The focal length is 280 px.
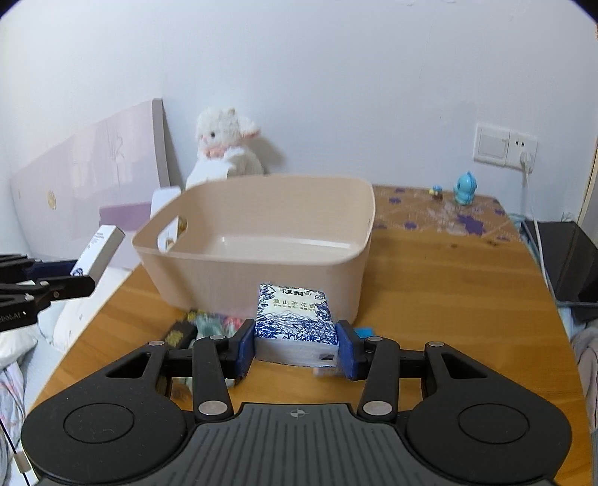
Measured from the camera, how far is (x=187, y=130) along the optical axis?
66.5 cm

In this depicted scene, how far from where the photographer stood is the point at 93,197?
2.571 feet

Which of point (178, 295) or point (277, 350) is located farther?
point (178, 295)

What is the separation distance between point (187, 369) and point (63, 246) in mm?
1463

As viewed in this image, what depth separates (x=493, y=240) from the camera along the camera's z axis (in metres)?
0.43

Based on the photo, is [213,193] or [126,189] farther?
[126,189]

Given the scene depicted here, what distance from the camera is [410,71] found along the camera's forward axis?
1.480 feet

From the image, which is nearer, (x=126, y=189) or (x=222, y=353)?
(x=222, y=353)

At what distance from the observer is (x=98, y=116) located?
0.68 meters

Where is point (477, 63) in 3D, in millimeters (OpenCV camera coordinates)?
(379, -422, 385)

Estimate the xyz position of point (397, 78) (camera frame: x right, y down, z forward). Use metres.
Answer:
(0.208, -0.390, 0.471)

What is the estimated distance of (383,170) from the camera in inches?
24.21

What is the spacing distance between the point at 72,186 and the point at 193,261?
0.98 metres

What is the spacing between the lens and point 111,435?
4.0cm

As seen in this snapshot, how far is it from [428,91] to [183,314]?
633mm

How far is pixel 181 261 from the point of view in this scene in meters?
0.28

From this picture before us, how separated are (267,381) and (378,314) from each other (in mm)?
159

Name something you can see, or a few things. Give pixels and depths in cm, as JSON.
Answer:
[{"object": "blue figurine", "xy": [464, 189], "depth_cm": 51.7}, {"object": "blue-and-white tissue pack", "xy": [293, 322], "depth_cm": 13.5}]
